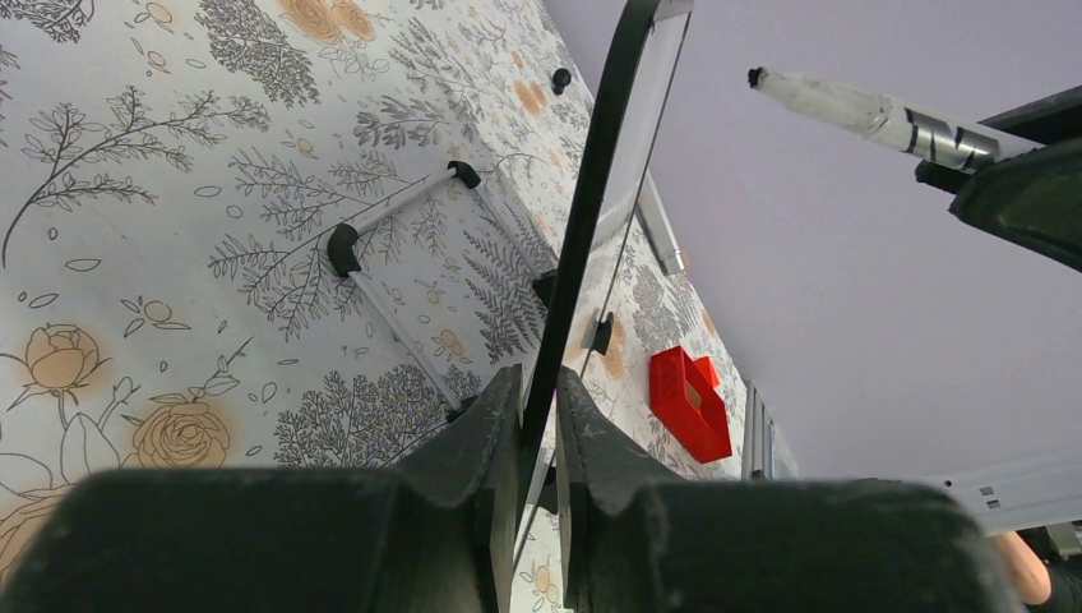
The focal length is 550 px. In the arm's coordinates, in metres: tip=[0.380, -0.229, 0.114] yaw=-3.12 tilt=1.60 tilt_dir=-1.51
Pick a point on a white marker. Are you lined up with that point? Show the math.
White marker: pixel (960, 146)
Going straight down, the gripper lands at: (312, 485)
Gap right in the image ≈ 0.010 m
Gap up in the image ≈ 0.020 m
Image right, in the arm's axes = (cos(yaw), sin(yaw)) = (cos(-3.12), sin(-3.12)) = (-1.000, -0.022)
Image up, in the arm's axes = (-sin(yaw), cos(yaw)) = (0.022, -1.000)
Move = gap right · image right + gap up · image up = 0.010 · (-1.000, -0.022) + 0.020 · (0.022, -1.000) = (-0.010, -0.020) m
New position = tip + move = (0.380, -0.229) + (-0.010, -0.020) = (0.370, -0.249) m
Length of the move = √((-0.010)² + (-0.020)²) = 0.022 m
Lined up (within 0.02 m)? 0.022 ≥ 0.02, so no
